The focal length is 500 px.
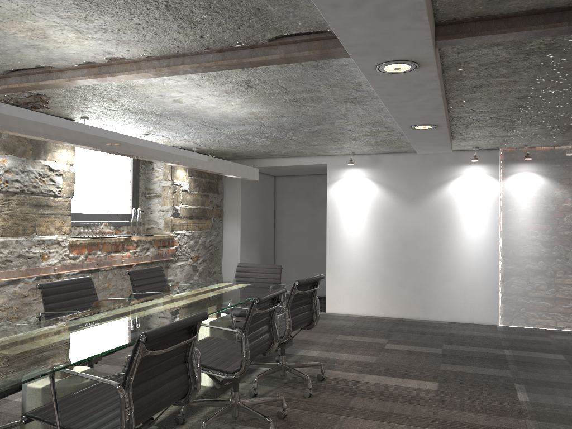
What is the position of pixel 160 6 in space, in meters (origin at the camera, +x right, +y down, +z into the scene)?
(-0.53, -0.87, 2.08)

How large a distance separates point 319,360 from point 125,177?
310 centimetres

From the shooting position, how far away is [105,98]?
12.0 ft

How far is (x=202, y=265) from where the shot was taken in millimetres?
6691

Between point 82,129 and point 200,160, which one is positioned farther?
point 200,160

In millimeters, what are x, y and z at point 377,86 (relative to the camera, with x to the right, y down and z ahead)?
(514, -717, 2771)

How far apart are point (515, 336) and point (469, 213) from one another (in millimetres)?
2335

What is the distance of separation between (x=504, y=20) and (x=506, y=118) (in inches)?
90.6

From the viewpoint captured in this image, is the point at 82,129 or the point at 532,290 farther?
the point at 532,290

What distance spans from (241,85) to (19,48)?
50.9 inches

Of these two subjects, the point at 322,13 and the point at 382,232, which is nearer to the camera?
the point at 322,13

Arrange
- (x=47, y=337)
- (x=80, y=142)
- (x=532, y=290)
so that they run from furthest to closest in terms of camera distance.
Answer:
(x=532, y=290)
(x=80, y=142)
(x=47, y=337)

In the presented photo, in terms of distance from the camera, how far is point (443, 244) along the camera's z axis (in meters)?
6.25

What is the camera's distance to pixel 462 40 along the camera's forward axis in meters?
2.19

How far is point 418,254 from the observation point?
635 centimetres

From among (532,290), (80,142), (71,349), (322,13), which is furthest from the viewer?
(532,290)

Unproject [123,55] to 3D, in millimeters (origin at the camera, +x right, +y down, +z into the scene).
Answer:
(-891, -870, 2712)

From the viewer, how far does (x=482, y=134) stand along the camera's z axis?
504 cm

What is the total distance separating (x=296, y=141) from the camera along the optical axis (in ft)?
18.3

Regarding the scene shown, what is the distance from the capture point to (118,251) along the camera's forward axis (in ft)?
16.7

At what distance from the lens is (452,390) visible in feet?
12.1

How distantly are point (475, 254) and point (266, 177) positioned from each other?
352cm

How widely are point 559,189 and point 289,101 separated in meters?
2.06
